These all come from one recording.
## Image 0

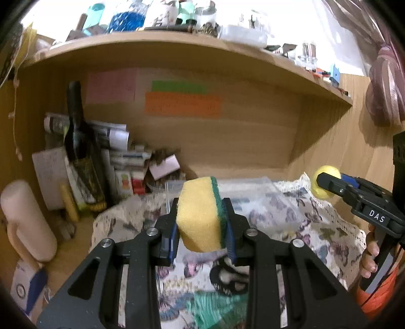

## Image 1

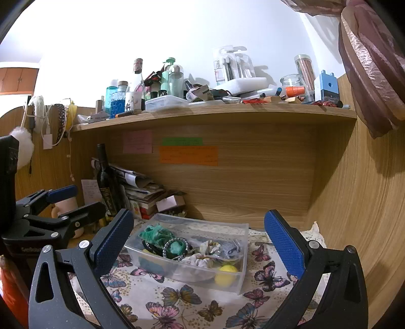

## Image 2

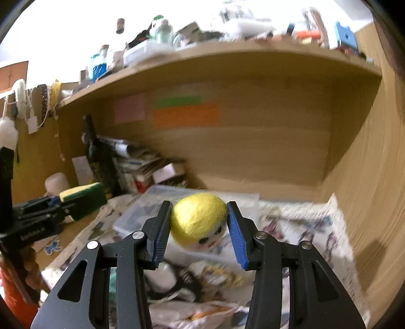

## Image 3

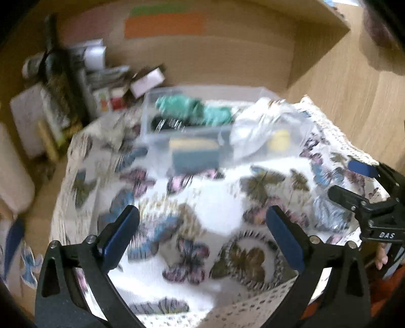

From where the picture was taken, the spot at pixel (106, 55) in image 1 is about 55.6cm away.
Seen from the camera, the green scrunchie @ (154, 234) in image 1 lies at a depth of 31.5cm.
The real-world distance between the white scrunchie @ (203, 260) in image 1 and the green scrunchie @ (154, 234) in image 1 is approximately 12.3cm.
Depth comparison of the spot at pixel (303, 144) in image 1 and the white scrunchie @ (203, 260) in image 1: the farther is the spot at pixel (303, 144) in image 1.
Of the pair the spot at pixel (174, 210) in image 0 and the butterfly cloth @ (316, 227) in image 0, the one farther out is the butterfly cloth @ (316, 227) in image 0.
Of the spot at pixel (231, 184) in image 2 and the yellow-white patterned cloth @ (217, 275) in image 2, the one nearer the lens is the yellow-white patterned cloth @ (217, 275) in image 2.
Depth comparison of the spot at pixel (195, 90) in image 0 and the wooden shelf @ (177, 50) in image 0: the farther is the spot at pixel (195, 90) in image 0.
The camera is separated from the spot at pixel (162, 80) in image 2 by 30.9cm.
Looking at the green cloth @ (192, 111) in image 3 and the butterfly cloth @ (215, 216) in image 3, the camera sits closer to the butterfly cloth.
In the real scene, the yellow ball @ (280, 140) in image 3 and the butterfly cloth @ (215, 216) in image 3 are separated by 14.5cm, point to point.
